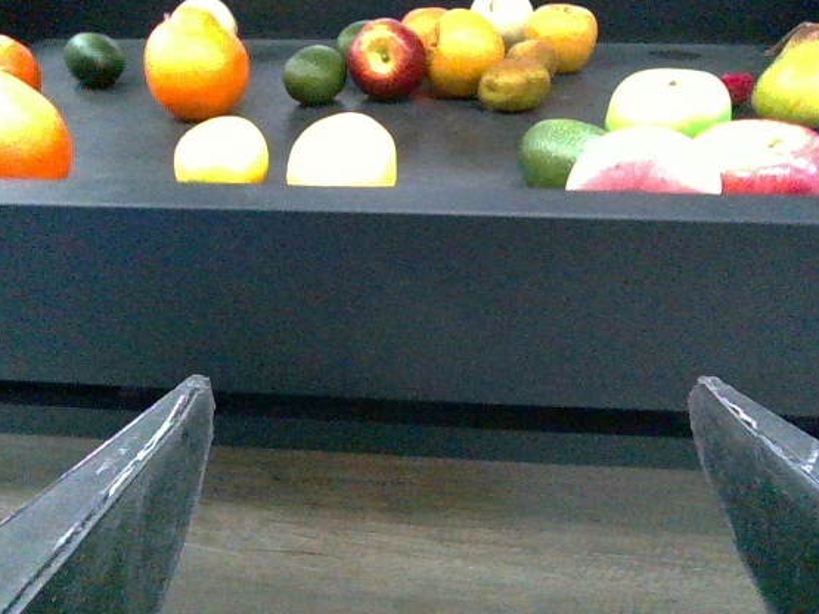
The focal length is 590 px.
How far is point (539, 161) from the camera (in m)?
0.384
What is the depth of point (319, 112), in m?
0.577
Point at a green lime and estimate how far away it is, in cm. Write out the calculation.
Position in the image: (315, 71)
Endpoints: (284, 74), (346, 74)
Apparent size = 346 − 284 = 62 px
Real size ≈ 6.2 cm
Depth = focal length × real size ÷ apparent size = 590 × 6.2 ÷ 62 = 59.0 cm
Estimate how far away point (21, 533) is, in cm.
6.4
